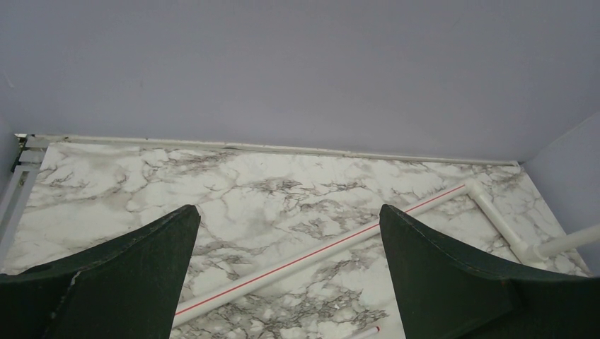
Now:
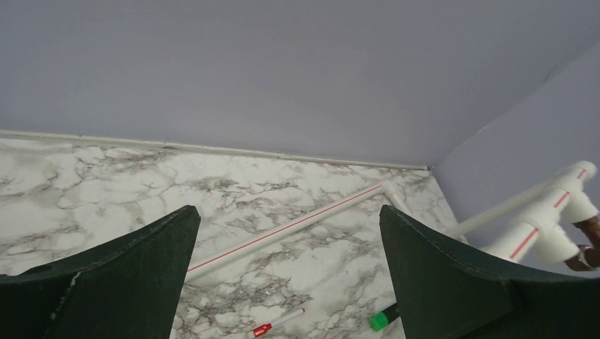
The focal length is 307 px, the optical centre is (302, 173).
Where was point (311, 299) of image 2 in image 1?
[386, 315]
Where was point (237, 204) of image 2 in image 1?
[301, 207]
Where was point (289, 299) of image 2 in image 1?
[361, 314]
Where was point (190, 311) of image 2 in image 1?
[254, 323]
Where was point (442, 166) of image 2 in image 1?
[537, 160]
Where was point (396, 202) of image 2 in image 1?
[483, 204]
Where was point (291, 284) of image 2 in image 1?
[363, 297]
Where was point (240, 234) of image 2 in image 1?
[304, 239]
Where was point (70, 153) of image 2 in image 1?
[137, 156]
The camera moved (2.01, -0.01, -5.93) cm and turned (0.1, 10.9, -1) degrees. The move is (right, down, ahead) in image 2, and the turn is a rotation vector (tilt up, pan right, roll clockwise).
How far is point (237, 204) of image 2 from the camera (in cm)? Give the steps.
Match in image 1: (301, 207)
Lens distortion: small
Without the rotation = (301, 207) rotated by (-0.1, -10.9, 1) degrees = (241, 208)
Parallax in x = 241 - 237 = 4 px, too small to triangulate
Depth by eye ≈ 62.6 cm
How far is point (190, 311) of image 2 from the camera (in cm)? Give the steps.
Match in image 1: (254, 323)
Lens distortion: small
Without the rotation = (254, 323) rotated by (-0.1, -10.9, 1) degrees = (189, 330)
Parallax in y = 330 - 311 = 19 px
Pixels from centre = 330 - 173 = 157 px
Depth = (focal length * move down - pixels from centre * move ahead) / parallax = (307 * (-0.01) - 157 * (-5.93)) / 19 = (-3.07 - (-931.01)) / 19 = 927.94 / 19 = 48.8 cm
